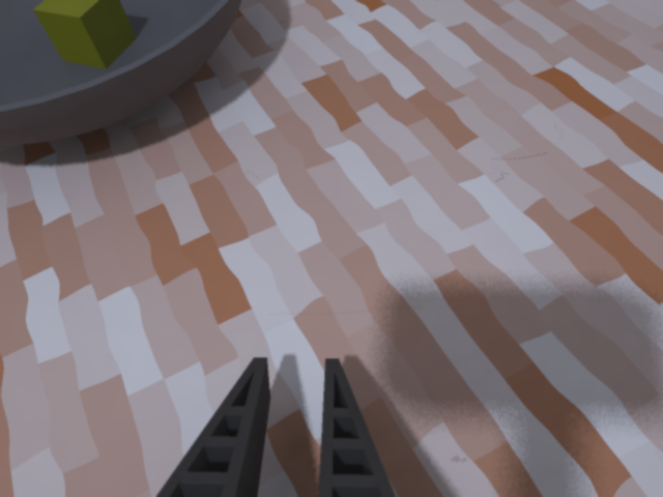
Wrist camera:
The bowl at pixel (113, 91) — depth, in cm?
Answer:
15.7 centimetres, roughly.
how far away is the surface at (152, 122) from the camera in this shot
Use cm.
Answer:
Its depth is about 20.3 centimetres.
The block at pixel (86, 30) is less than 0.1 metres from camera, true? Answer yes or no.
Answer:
No
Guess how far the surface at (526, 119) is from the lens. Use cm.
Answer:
Estimated at 18.8 centimetres.
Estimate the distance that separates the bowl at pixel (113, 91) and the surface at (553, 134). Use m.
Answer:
Around 0.154 metres.
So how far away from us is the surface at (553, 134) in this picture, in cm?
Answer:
It's about 18.3 centimetres away.
